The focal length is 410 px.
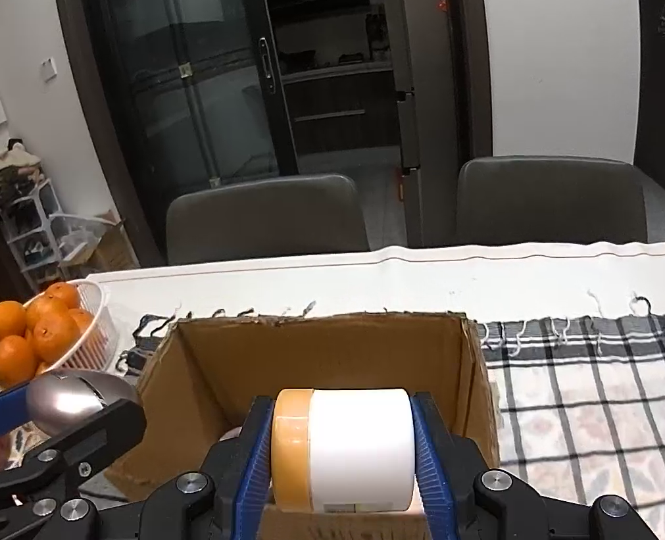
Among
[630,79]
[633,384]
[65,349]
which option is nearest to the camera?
[633,384]

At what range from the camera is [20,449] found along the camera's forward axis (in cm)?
38.9

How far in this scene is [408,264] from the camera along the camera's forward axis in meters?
0.600

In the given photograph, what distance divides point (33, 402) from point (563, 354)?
47.4 centimetres

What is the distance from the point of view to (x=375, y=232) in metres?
2.157

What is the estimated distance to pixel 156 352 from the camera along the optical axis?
0.284 m

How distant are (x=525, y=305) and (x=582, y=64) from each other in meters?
1.125

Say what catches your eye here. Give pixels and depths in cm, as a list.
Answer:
- orange lid (292,450): 9.5 cm
- case (71,397): 13.0 cm

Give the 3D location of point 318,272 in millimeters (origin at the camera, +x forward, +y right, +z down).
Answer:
(621, -22, 4)

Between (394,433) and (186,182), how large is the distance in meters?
1.763

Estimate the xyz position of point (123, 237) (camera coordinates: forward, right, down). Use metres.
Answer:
(1.691, -0.961, -0.162)

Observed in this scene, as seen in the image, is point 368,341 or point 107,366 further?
point 107,366

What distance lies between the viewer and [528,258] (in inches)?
22.20

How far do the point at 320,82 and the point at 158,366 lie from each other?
3216 mm

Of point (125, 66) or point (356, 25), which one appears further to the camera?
point (356, 25)

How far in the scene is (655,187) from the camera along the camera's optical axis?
90.12 inches

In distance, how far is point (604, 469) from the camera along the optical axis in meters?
0.273

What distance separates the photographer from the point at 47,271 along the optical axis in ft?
5.124
